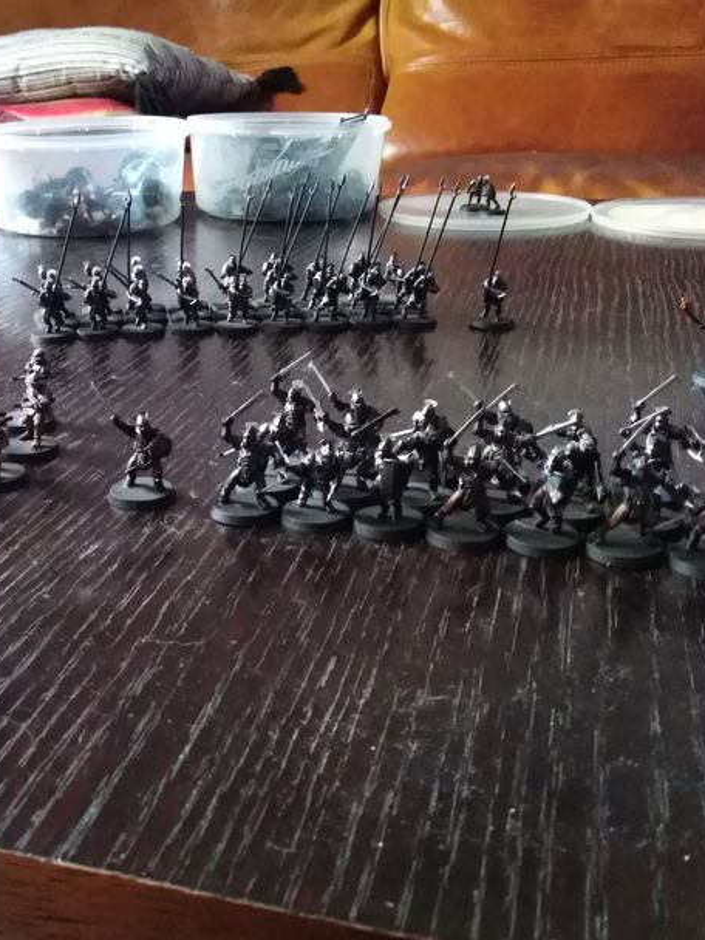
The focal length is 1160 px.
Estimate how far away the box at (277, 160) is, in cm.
105.5
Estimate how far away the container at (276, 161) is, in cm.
105.5
